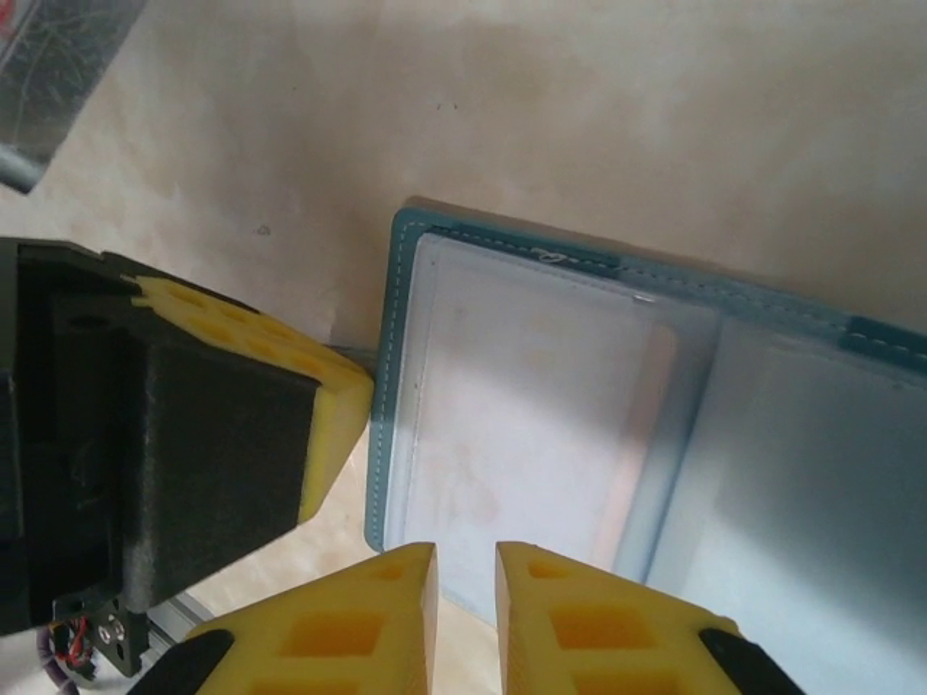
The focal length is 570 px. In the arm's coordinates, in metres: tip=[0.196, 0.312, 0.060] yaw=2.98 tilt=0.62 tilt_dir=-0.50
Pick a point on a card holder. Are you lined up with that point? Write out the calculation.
Card holder: at (551, 406)
Going straight down, the gripper lands at: (570, 472)
Offset right in the picture ≈ -0.004 m
Offset up in the picture ≈ 0.014 m
Picture right, in the arm's axes = (cos(yaw), sin(yaw)) = (cos(2.98), sin(2.98)) = (-0.987, 0.161)
Picture up, in the arm's axes = (-sin(yaw), cos(yaw)) = (-0.161, -0.987)
Move = offset right × picture right + offset up × picture up = -0.004 × (-0.987, 0.161) + 0.014 × (-0.161, -0.987) = (0.002, -0.014) m
New position = tip + move = (0.196, 0.312) + (0.002, -0.014) = (0.198, 0.298) m
Distance to move = √(0.002² + (-0.014)²) = 0.014 m
Lined up (within 0.02 m)? 0.014 < 0.02, so yes
